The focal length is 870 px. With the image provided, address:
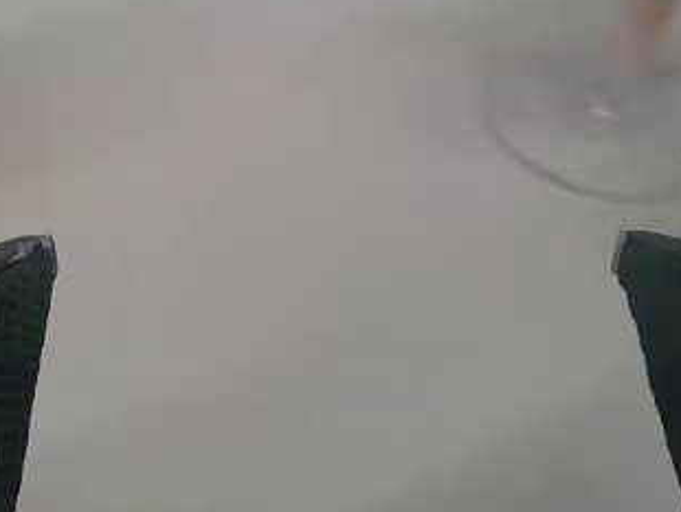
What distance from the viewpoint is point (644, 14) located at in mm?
231

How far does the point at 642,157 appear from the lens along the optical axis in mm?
232

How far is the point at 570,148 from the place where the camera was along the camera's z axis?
23.2 centimetres

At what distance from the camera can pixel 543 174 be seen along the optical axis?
22.4 centimetres

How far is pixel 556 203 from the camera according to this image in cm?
21.8

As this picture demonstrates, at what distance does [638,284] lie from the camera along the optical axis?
0.102 metres

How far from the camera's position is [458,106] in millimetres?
240

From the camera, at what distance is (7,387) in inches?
3.32

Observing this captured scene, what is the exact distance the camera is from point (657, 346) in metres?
0.098
